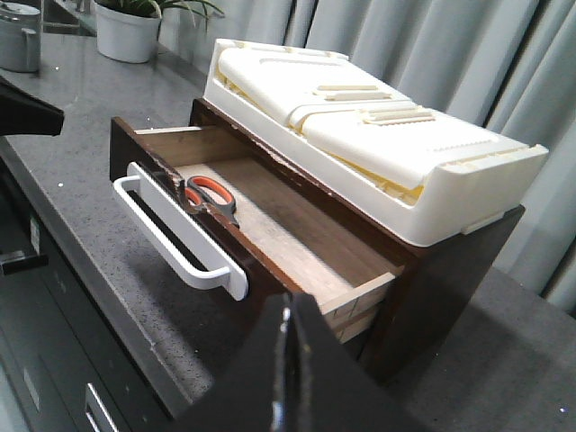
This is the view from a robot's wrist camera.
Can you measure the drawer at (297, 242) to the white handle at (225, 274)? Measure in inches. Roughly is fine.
6 inches
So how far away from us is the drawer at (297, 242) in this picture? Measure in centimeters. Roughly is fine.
49 centimeters
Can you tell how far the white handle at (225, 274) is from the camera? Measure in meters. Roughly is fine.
0.35 meters
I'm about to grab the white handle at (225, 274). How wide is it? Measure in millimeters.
38 millimeters
